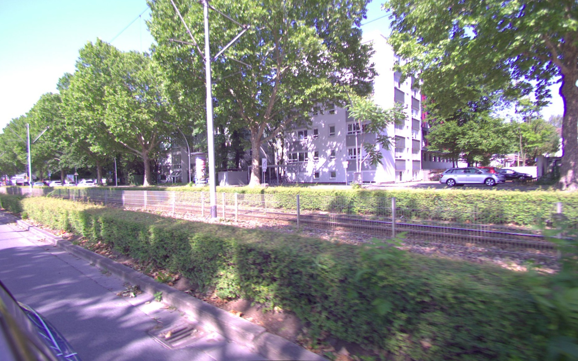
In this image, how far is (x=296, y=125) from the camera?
109 feet

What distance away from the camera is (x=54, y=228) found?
28.0ft

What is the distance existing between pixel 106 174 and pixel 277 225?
7391 cm

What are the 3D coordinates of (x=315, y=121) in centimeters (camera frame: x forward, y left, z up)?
(3920, -396, 737)

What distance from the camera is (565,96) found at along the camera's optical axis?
15424 millimetres

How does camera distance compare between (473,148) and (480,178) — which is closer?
(480,178)

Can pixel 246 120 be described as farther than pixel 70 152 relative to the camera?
No

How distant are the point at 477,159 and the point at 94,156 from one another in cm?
6506

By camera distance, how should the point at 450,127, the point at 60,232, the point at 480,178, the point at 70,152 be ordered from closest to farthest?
the point at 60,232 < the point at 480,178 < the point at 450,127 < the point at 70,152

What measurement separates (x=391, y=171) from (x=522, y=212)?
97.7ft

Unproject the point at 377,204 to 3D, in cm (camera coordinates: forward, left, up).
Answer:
(971, -300, -79)

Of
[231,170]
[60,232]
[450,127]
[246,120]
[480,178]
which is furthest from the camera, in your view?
[231,170]

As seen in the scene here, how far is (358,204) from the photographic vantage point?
10.1 metres

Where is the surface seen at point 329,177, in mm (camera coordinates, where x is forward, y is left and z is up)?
(38120, -5709, 210)

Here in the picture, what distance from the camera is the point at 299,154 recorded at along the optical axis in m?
45.0

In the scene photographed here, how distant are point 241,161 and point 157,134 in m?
13.3

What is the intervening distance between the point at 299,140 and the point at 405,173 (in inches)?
613

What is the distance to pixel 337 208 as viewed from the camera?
1079cm

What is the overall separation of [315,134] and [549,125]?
29335mm

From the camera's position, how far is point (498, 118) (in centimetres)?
3574

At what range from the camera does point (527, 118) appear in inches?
1586

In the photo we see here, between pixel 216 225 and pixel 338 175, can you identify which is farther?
pixel 338 175

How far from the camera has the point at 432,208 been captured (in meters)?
8.60
